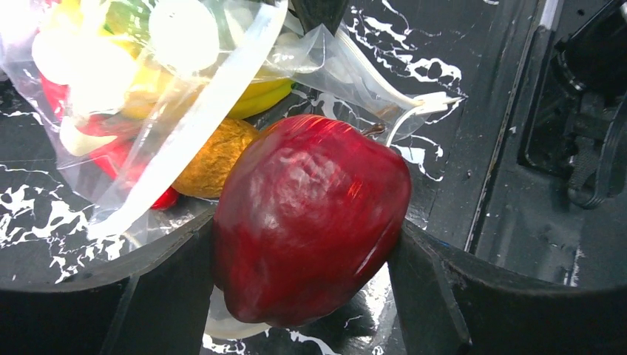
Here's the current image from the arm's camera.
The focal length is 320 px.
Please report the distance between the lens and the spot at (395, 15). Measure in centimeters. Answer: Estimated at 27.4 centimeters.
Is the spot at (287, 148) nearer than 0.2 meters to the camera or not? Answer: Yes.
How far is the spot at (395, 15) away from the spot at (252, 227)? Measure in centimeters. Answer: Close to 24.9 centimeters.
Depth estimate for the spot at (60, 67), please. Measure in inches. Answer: It's 6.7 inches away.
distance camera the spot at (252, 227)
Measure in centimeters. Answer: That's 10.6 centimeters.
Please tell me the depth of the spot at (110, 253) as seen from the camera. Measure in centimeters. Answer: 21.6 centimeters from the camera.
